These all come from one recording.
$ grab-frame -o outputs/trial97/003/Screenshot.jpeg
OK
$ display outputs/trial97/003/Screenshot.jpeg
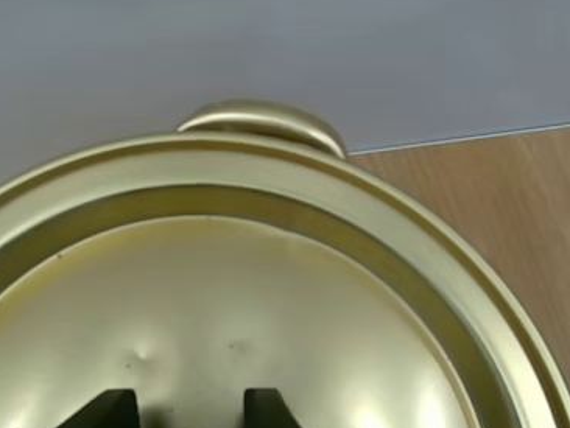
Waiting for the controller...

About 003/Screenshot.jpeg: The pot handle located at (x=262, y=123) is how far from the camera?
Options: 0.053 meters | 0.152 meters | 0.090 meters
0.152 meters
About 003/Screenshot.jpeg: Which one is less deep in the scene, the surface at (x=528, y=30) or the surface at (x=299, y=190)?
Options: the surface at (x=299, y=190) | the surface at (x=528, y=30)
the surface at (x=299, y=190)
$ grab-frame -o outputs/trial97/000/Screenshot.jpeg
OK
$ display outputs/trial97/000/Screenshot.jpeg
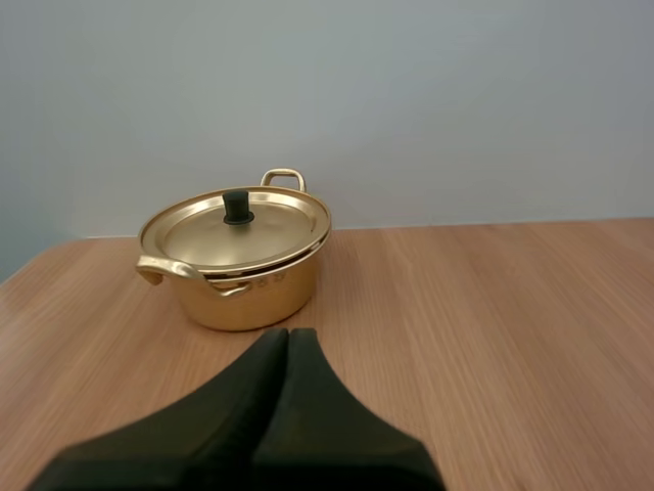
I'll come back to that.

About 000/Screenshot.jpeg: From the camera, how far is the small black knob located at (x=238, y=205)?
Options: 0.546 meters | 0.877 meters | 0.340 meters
0.340 meters
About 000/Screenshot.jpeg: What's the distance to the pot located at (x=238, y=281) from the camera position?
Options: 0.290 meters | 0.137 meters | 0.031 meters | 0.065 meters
0.290 meters
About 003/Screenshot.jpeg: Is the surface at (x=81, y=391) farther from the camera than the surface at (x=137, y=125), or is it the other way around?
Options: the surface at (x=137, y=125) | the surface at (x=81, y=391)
the surface at (x=137, y=125)
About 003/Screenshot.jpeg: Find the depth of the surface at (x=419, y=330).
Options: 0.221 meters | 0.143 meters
0.143 meters
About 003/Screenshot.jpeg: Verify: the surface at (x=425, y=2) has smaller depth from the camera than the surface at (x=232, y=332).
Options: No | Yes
No
